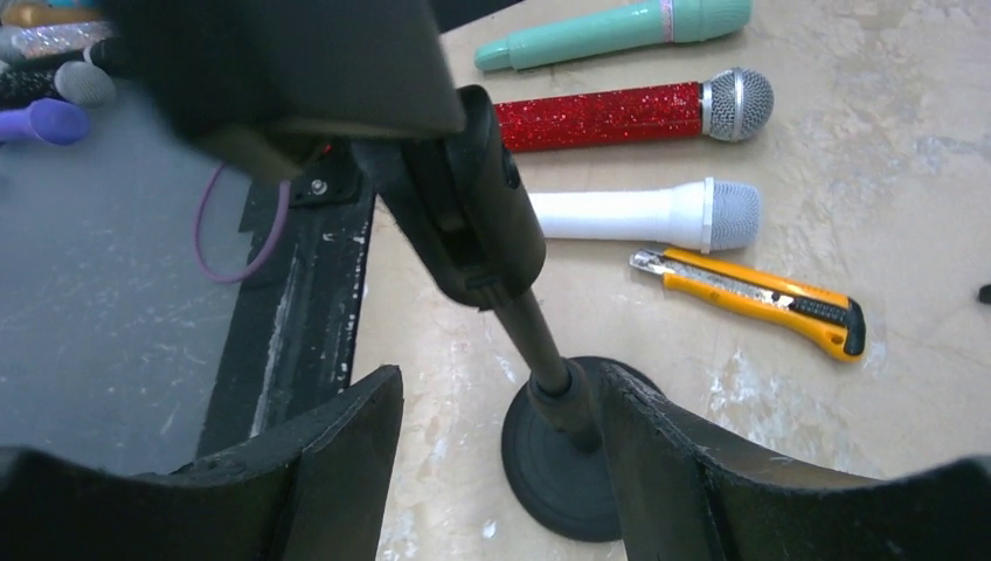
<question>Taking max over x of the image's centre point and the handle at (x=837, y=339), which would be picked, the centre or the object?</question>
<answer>the object</answer>
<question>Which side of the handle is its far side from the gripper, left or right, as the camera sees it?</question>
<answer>right</answer>
